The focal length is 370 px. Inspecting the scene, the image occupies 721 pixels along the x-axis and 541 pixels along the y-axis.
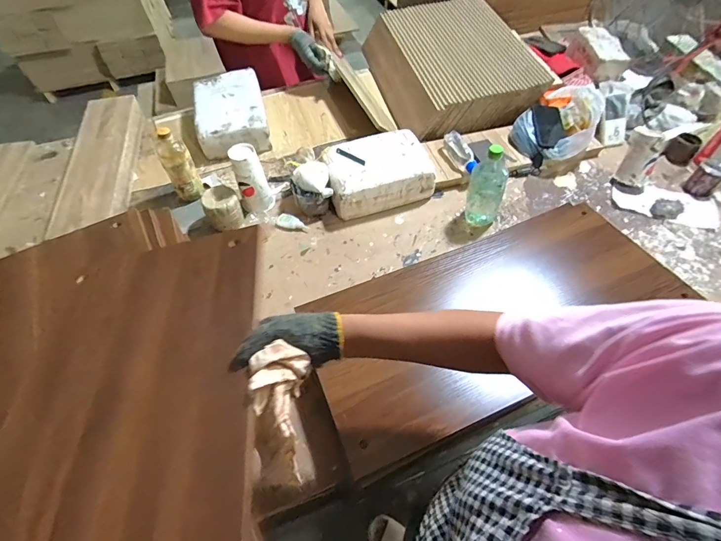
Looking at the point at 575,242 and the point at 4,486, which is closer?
the point at 4,486

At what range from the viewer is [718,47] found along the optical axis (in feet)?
3.98

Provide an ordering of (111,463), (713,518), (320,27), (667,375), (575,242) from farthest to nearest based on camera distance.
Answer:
(320,27)
(575,242)
(111,463)
(667,375)
(713,518)

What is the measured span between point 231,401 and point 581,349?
35.1 cm

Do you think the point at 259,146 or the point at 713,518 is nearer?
the point at 713,518

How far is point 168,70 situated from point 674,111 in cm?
257.4

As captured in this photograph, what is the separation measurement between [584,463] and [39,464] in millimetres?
538

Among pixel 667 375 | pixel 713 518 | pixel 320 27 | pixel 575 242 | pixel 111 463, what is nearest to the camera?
pixel 713 518

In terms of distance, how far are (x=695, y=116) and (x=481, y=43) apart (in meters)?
0.71

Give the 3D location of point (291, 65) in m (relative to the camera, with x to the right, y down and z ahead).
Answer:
(-0.255, -0.760, 1.369)

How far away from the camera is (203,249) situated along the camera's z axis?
1.822 ft

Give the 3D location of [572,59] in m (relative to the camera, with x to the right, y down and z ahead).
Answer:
(0.801, -0.795, 1.395)

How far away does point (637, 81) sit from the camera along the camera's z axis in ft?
4.25

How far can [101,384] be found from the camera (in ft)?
1.50

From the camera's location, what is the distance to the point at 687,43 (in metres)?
1.37

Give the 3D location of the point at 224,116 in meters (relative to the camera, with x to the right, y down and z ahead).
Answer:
(-0.384, -0.436, 1.048)

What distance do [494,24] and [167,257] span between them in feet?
4.58

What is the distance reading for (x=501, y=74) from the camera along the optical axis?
3.921ft

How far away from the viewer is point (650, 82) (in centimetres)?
124.4

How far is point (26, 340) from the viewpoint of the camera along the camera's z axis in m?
0.53

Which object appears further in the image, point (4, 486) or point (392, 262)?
point (392, 262)

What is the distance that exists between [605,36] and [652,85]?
0.27m

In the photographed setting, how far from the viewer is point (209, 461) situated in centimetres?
38.2
